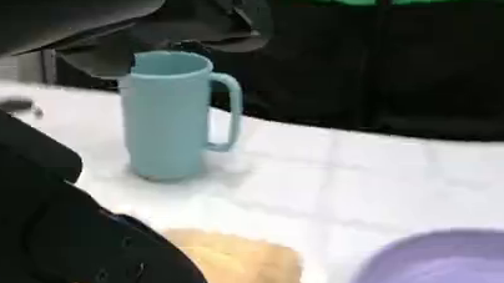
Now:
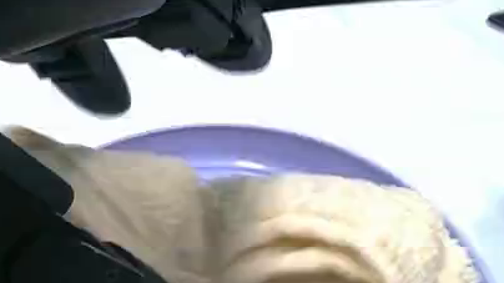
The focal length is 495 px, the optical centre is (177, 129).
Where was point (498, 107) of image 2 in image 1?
out of view
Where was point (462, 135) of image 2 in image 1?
out of view
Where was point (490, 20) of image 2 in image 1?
out of view
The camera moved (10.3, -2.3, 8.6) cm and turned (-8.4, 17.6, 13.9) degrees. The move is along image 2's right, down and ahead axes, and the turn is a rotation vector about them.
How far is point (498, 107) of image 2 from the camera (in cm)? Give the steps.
Match in image 1: out of view, so can't triangulate
Depth by eye: about 28.6 cm
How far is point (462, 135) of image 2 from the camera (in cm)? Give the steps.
Match in image 1: out of view, so can't triangulate
Depth by eye: about 26.8 cm
